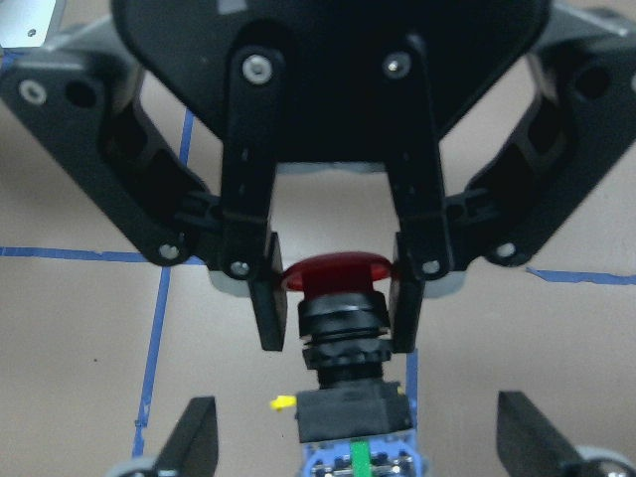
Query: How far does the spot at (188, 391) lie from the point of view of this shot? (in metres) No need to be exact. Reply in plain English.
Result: The range from the camera to the spot at (188, 391) is 0.42 metres.
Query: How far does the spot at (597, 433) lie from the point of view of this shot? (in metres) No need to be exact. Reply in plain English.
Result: The range from the camera to the spot at (597, 433) is 0.37 metres.
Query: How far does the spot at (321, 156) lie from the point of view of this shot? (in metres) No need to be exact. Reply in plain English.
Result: The range from the camera to the spot at (321, 156) is 0.11 metres.
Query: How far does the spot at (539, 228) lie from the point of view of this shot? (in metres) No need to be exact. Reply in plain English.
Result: The range from the camera to the spot at (539, 228) is 0.12 metres.
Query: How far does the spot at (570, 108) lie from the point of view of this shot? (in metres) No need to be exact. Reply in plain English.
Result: The range from the camera to the spot at (570, 108) is 0.10 metres.
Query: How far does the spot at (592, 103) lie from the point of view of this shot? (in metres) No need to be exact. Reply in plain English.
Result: The range from the camera to the spot at (592, 103) is 0.09 metres.
